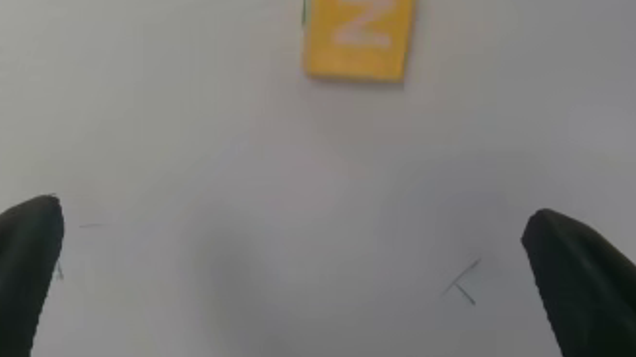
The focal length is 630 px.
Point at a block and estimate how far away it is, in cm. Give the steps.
Location: (358, 6)
Opposite edges: (308, 21), (410, 29)
Size in pixels = √((410 − 308)² + (29 − 21)²) = 102 px
Actual size ≈ 3.0 cm
Distance from the camera = focal length × actual size ÷ size in pixels = 630 × 3.0 ÷ 102 = 18.5 cm
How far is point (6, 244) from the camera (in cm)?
10.6
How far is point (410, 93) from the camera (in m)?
0.207
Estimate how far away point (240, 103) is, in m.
0.206
